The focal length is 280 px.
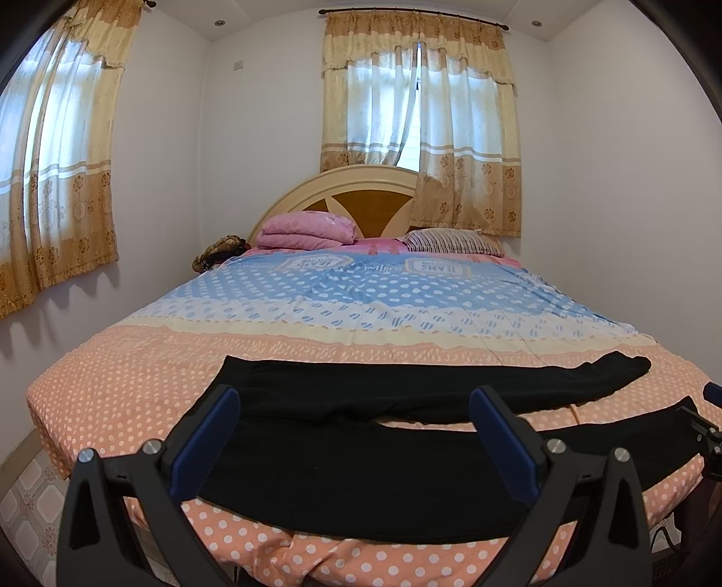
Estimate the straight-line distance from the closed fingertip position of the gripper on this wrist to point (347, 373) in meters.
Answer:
0.307

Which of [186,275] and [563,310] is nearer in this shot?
[563,310]

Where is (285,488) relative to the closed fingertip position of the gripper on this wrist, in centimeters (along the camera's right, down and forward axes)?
(-6.9, 14.8, 11.1)

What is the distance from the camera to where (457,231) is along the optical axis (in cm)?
172.3

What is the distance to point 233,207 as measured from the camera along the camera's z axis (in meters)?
2.056

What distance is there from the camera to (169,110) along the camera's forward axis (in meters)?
1.351

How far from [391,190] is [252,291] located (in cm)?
139.4

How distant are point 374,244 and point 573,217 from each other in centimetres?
171.9

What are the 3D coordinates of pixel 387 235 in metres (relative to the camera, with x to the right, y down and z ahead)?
(0.255, -0.560, 1.978)

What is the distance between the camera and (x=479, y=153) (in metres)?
1.670

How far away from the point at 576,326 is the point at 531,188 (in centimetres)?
174.1

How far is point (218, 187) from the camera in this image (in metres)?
2.009

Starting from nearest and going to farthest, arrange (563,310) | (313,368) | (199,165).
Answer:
1. (313,368)
2. (563,310)
3. (199,165)

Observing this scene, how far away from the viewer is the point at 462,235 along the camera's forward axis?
1671 mm

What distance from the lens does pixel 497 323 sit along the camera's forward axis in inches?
25.52

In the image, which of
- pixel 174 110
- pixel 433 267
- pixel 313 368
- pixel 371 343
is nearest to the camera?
pixel 313 368

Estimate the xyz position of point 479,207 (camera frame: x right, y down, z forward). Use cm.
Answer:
(93.0, -77.2, 180.6)

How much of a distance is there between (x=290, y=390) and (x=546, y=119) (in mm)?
2681

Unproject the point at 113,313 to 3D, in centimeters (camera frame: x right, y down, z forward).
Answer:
(-148.2, 0.7, 125.3)

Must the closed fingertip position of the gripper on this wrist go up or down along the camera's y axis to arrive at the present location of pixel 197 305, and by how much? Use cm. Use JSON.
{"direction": "up", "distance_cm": 5.4}

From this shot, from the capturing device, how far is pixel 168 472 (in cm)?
5.8

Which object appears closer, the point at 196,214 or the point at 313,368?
the point at 313,368

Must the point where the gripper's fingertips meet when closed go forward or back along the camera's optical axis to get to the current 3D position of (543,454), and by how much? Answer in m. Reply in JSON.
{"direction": "back", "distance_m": 0.067}

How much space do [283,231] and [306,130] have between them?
925 millimetres

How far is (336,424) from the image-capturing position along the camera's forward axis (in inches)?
12.80

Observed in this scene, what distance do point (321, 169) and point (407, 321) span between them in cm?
168.0

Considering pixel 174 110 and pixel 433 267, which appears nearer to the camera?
pixel 433 267
